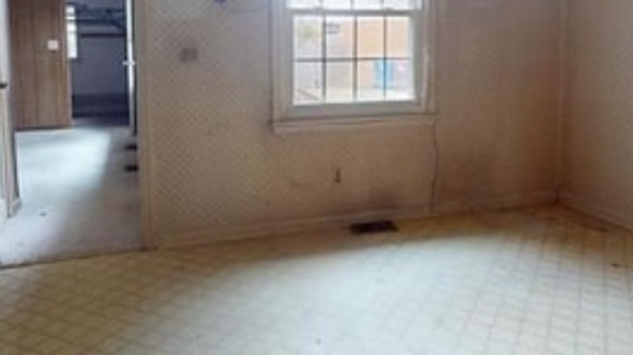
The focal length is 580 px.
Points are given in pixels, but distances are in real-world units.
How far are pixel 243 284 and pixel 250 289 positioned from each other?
7 centimetres

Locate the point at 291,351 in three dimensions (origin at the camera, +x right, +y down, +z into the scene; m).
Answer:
(-0.10, 0.66, 2.40)

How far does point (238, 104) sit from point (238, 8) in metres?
0.56

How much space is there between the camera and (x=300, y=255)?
3349mm

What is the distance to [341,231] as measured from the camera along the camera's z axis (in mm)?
3717

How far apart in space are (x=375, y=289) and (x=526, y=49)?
2.10 meters

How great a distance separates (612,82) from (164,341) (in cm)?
308

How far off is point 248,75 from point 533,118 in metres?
2.07

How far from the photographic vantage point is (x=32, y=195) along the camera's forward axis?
4.58 meters

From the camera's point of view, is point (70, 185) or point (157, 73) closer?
point (157, 73)

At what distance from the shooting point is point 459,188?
4.03 m

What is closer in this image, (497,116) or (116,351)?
(116,351)

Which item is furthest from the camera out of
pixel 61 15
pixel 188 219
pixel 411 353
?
pixel 61 15

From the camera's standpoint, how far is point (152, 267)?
10.5 ft

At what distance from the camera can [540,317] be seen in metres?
2.65

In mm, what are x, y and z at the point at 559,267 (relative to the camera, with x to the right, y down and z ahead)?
(1283, 451, 3161)

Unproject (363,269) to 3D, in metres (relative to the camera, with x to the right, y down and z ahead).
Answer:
(0.24, 0.46, 3.15)

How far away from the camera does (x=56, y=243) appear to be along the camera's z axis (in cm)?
356

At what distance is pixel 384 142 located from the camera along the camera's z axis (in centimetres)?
379

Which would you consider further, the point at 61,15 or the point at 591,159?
the point at 61,15

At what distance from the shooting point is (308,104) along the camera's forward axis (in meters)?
3.60

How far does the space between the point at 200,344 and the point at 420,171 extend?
198 cm

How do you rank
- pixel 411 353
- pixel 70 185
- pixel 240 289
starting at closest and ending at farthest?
pixel 411 353 < pixel 240 289 < pixel 70 185
